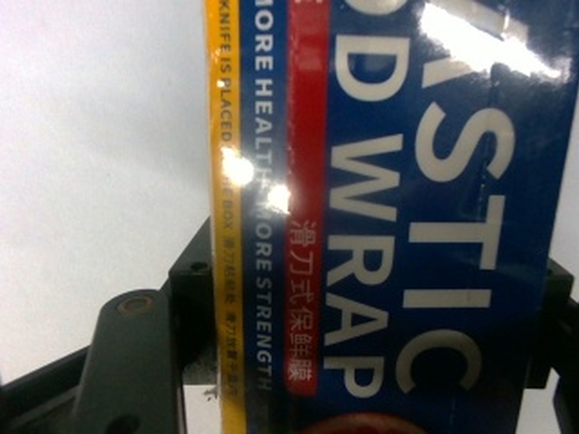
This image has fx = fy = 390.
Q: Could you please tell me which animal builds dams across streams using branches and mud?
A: The beaver
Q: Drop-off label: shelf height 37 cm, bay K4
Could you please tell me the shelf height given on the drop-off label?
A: 37 cm
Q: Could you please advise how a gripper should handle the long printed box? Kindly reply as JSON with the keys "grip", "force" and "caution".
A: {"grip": "hold it across its narrower sides", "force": "firm but gentle, so the box isn't crushed", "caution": "watch for a cutting edge on the box"}
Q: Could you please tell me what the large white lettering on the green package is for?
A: The package is mainly blue, not green.
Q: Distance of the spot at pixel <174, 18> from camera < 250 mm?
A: Yes
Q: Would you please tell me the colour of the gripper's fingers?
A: The gripper's fingers are black.
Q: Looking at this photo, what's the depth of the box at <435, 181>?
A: 50 mm
